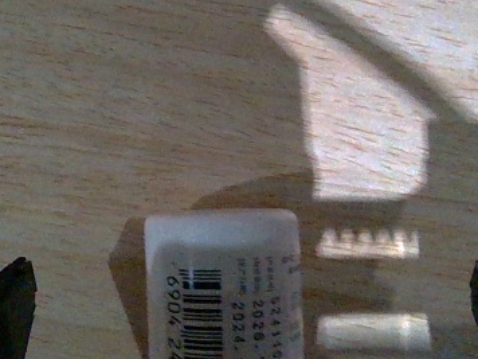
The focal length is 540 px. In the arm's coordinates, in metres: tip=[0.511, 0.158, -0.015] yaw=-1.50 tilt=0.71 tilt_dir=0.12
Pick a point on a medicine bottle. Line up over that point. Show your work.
Medicine bottle: at (222, 335)
Spot straight below the gripper: (247, 279)
Offset right in the picture ≈ -0.006 m
Offset up in the picture ≈ -0.009 m
Picture right, in the arm's axes = (cos(yaw), sin(yaw)) = (cos(-1.50), sin(-1.50)) = (0.071, -0.997)
Picture up, in the arm's axes = (-sin(yaw), cos(yaw)) = (0.997, 0.071)
Move = offset right × picture right + offset up × picture up = -0.006 × (0.071, -0.997) + (-0.009) × (0.997, 0.071) = (-0.009, 0.005) m
Target = tip + move = (0.511, 0.158) + (-0.009, 0.005) = (0.502, 0.163) m
Distance to move = √((-0.009)² + 0.005²) = 0.010 m
Lined up before moving (within 0.02 m)? 0.010 < 0.02, so yes
